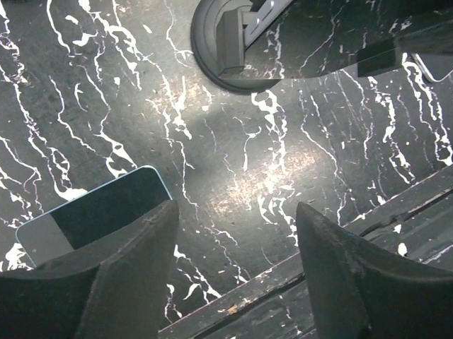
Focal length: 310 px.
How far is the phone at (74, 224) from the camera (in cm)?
29.8
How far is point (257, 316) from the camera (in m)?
0.365
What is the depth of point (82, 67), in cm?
29.6
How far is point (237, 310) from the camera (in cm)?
35.9
